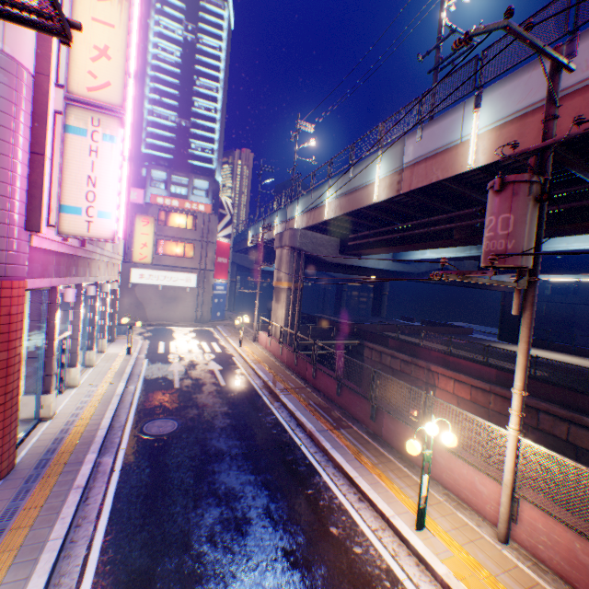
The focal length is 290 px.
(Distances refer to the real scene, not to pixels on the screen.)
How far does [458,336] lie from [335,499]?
3709cm

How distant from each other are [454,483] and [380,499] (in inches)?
78.3

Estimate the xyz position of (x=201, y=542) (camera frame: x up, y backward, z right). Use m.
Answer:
(-4.80, -5.70, -1.81)

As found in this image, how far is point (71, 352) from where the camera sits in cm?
1184

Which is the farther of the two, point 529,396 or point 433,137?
point 529,396

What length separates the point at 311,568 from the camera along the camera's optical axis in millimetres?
5379

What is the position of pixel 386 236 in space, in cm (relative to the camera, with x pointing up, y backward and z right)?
(362, -1827, 574)

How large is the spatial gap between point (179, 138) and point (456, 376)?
5947cm

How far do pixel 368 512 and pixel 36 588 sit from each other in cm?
614

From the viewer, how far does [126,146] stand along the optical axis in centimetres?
816

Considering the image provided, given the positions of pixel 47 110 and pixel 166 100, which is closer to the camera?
pixel 47 110

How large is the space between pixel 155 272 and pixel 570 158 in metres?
30.5

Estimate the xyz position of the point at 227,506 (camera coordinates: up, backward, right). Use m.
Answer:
(-4.80, -6.66, -1.51)

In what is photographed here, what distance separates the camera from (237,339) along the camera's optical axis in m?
24.7

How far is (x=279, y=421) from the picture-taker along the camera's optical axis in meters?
11.0

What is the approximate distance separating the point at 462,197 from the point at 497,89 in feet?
15.1

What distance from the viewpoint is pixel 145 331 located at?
83.5 feet

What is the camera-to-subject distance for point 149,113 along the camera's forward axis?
174 feet

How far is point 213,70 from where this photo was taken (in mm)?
56781

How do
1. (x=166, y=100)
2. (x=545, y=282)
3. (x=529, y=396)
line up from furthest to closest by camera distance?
1. (x=166, y=100)
2. (x=545, y=282)
3. (x=529, y=396)

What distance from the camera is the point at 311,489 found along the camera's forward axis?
24.5 feet

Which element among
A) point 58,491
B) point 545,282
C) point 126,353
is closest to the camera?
point 58,491

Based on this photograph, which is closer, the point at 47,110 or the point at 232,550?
the point at 232,550
